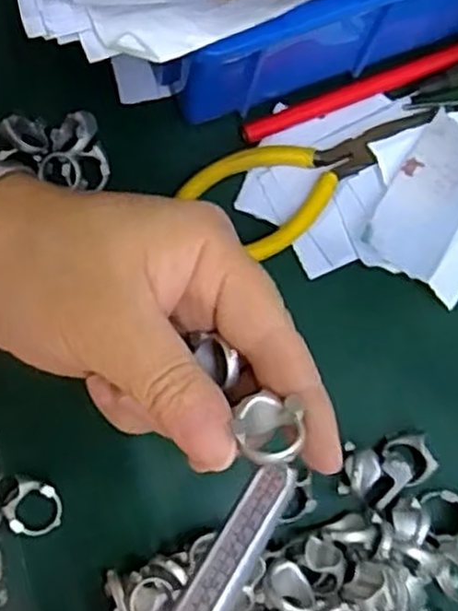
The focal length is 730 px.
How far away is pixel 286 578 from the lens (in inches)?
10.95

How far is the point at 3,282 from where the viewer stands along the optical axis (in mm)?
211

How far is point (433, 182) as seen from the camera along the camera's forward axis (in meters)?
0.326

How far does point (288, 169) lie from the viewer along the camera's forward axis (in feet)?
1.080

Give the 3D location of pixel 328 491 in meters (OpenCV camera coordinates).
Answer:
(0.039, 0.074, 0.306)

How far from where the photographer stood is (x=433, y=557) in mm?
290

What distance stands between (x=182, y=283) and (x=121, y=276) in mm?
20

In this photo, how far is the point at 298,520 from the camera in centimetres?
30.2

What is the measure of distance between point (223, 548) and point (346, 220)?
0.530 feet

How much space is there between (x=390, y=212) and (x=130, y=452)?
0.148 m

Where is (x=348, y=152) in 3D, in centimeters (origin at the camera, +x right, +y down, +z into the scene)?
(5.1, -6.7, 32.5)

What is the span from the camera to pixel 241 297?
0.214 meters

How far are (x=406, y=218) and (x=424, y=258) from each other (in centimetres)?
1.8

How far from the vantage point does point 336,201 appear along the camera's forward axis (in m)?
0.325

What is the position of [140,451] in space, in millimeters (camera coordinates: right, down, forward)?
(-37, 60, 304)

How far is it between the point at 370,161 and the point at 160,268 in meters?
0.149

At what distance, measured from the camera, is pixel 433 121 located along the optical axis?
12.93 inches
